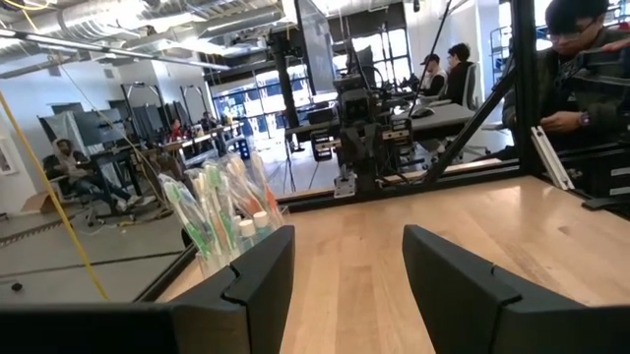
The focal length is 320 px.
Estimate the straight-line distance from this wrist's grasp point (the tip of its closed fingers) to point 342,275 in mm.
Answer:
385

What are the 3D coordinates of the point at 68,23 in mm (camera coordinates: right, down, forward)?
(-3207, -2025, 4062)

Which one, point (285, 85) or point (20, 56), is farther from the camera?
point (20, 56)

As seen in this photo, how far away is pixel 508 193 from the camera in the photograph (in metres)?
0.63

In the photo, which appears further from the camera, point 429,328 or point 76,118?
point 76,118

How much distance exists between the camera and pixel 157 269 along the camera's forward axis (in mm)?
2668

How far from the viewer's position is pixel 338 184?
859 mm

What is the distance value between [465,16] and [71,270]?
5.52 meters

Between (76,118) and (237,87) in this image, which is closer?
(76,118)

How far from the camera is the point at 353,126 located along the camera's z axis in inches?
22.36

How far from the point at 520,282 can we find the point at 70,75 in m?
6.48

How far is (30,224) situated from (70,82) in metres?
2.26

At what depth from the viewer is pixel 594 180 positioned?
2.263 feet

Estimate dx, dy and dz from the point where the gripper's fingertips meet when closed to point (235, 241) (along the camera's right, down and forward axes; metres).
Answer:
(-0.133, 0.073, 0.369)

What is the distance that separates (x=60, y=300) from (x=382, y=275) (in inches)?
119.57

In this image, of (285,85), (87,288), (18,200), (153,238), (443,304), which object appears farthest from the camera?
(18,200)

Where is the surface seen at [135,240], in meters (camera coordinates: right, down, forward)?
(-2.015, 0.666, 3.503)

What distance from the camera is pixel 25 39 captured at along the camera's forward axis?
13.504 ft

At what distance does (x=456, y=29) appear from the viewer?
438.3 cm

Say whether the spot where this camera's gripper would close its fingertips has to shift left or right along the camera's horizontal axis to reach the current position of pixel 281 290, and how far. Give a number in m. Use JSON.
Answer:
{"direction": "left", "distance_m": 0.020}

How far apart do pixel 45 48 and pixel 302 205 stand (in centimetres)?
590.4

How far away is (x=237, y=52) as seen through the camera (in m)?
5.31

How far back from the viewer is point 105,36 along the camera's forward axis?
14.928 ft

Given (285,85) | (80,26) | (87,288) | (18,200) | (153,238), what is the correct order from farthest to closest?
(18,200) > (80,26) > (153,238) > (87,288) > (285,85)

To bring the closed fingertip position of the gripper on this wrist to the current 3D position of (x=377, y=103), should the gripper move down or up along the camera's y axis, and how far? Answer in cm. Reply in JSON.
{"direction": "up", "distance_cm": 16.0}

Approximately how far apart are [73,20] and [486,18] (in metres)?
5.38

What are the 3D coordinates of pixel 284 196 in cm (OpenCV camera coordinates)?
(-9.1, 4.5, 89.5)
